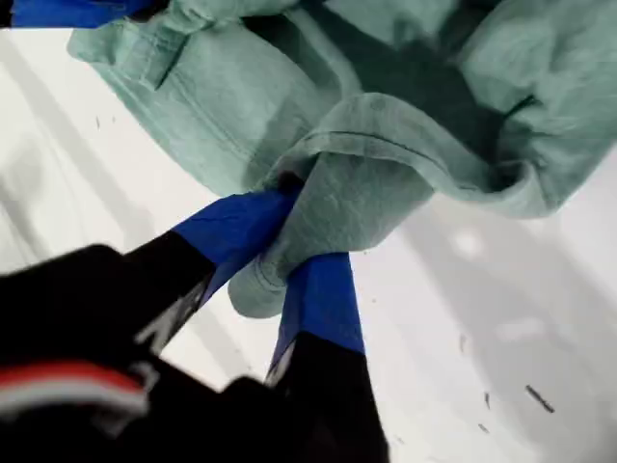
Input: depth check: the surface at <223, 327> vs the surface at <445, 262>, which is farther
Output: the surface at <223, 327>
Input: Can you tell me whether the surface at <504, 271> or the surface at <89, 213> is closer to the camera?
Output: the surface at <504, 271>
Input: Which is at less depth: the surface at <55, 110> or the surface at <570, 218>?
Output: the surface at <570, 218>
Input: Tell me the distance from the viewpoint to the surface at <516, 390>. I need it in mm.
Output: 235 millimeters
Input: Based on this photo, what's the distance between the surface at <55, 110> and the surface at <570, 218> (mm)?
Output: 401 millimeters
